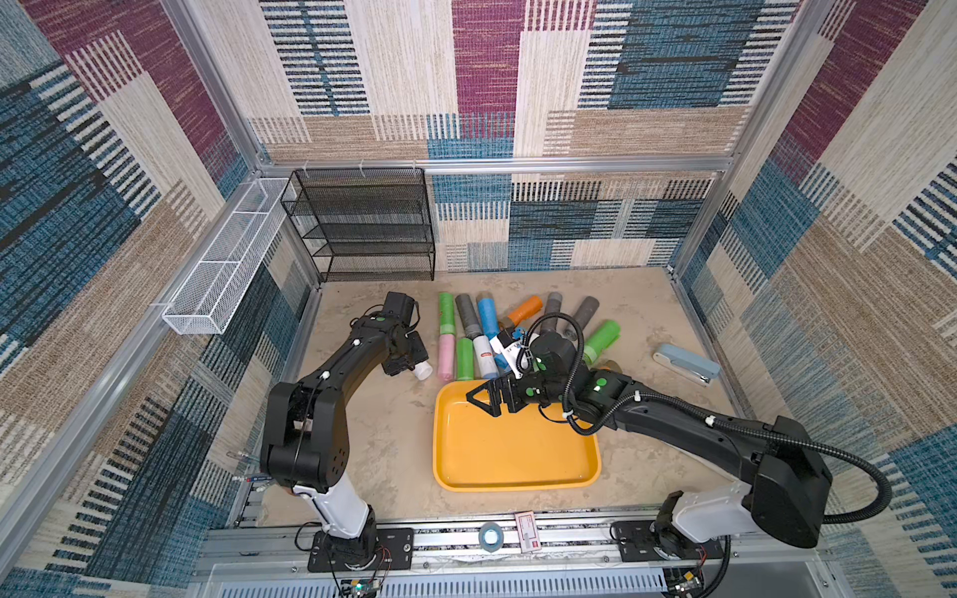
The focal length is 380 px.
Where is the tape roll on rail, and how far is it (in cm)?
(483, 528), 76.6 cm
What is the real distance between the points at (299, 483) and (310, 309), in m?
0.79
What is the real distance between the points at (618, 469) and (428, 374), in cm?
50.4
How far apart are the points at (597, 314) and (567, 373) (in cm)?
57.1
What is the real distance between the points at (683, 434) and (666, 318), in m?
0.71
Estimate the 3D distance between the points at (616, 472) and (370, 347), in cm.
61.1
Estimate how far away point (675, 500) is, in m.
0.67
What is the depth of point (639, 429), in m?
0.55
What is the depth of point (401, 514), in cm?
79.5
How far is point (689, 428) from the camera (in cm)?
49.2
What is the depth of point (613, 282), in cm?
121.2
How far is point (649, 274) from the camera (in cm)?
123.3
